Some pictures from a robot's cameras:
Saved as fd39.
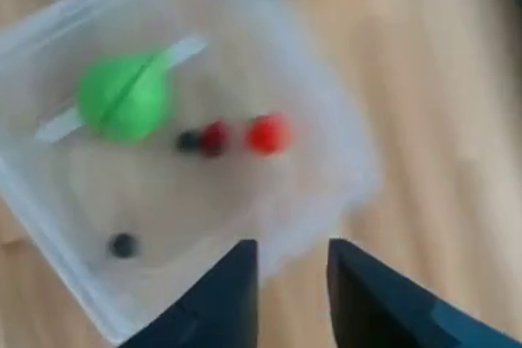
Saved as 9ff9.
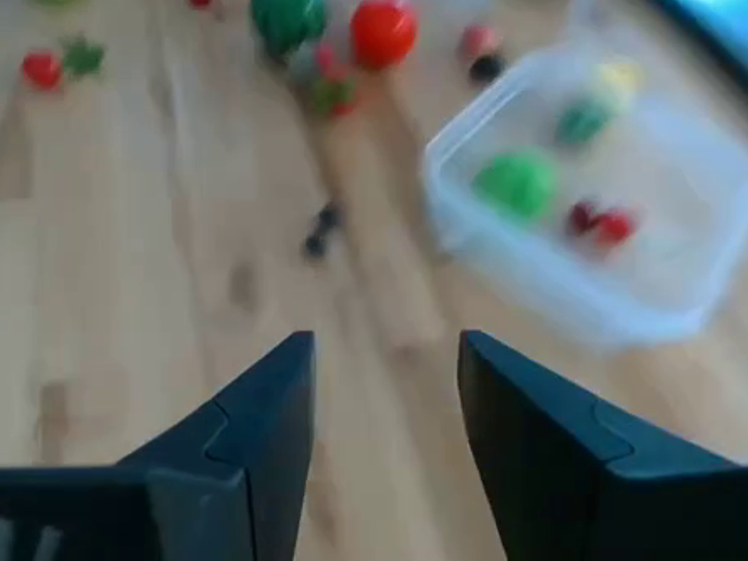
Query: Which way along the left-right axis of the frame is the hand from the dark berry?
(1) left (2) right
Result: 1
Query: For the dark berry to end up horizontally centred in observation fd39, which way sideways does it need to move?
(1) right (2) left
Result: 1
